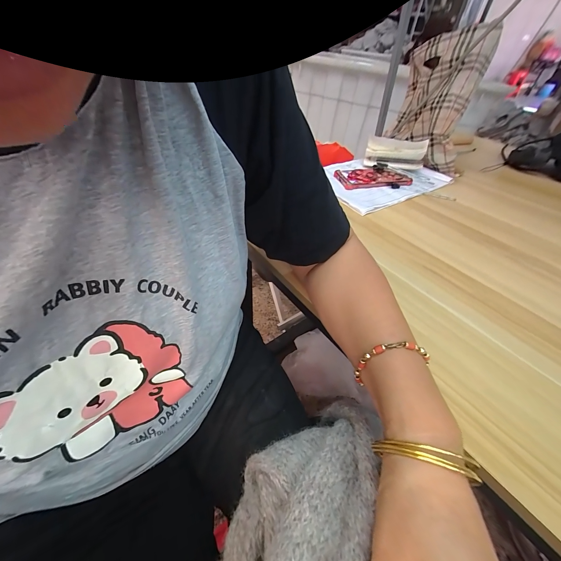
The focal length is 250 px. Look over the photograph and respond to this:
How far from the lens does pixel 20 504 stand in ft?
0.713

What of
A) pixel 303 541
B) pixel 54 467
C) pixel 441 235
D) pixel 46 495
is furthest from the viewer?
pixel 441 235

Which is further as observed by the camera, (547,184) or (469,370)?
(547,184)

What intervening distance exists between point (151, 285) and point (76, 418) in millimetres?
104

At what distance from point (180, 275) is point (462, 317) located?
0.335 metres

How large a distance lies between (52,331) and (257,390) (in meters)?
0.226

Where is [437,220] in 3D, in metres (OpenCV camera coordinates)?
(0.295, -0.113, 0.472)

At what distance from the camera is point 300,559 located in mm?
150

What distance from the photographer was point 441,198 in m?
0.530

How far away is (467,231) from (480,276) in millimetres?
122

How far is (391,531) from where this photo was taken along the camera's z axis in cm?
13.5

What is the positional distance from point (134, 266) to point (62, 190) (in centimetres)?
5.7

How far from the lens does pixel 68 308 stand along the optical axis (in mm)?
153

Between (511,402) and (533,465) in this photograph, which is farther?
(511,402)

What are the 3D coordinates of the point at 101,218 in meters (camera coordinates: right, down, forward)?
(-0.105, -0.036, 0.146)

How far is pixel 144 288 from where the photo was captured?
0.178 meters

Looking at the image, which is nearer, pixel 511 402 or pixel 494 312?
pixel 511 402

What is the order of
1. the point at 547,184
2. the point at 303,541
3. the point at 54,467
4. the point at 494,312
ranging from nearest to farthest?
the point at 303,541, the point at 54,467, the point at 494,312, the point at 547,184

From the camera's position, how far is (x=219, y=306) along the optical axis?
224 mm

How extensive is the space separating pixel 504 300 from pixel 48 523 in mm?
562

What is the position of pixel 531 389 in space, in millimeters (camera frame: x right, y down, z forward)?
(252, 109, 251)

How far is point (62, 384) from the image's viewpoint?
0.523 ft

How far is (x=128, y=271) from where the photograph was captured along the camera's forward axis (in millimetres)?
165
